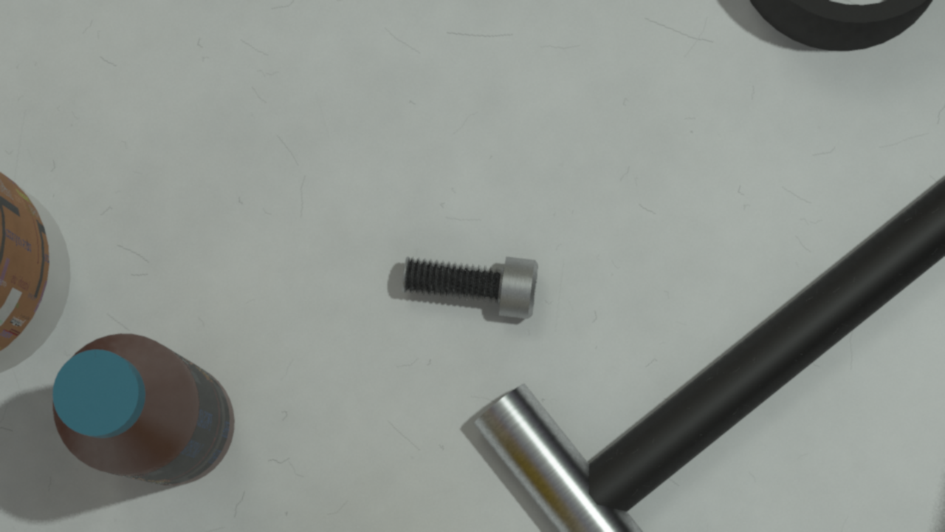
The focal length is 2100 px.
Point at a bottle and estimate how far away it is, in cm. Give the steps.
Position in the image: (142, 411)
Edge pixels: (128, 476), (158, 342)
Span in pixels = √((158 - 128)² + (476 - 342)²) = 137 px
Physical span ≈ 5.0 cm
Distance from the camera = focal length · physical span / span in pixels = 2100 · 5.0 / 137 = 76.6 cm
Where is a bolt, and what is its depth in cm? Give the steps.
Position in the image: (489, 284)
Edge pixels: (403, 274), (535, 289)
Span in pixels = √((535 - 403)² + (289 - 274)²) = 133 px
Physical span ≈ 5.6 cm
Distance from the camera = focal length · physical span / span in pixels = 2100 · 5.6 / 133 = 88.4 cm
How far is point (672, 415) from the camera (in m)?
0.858
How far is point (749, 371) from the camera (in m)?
0.858
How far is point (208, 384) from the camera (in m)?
0.833
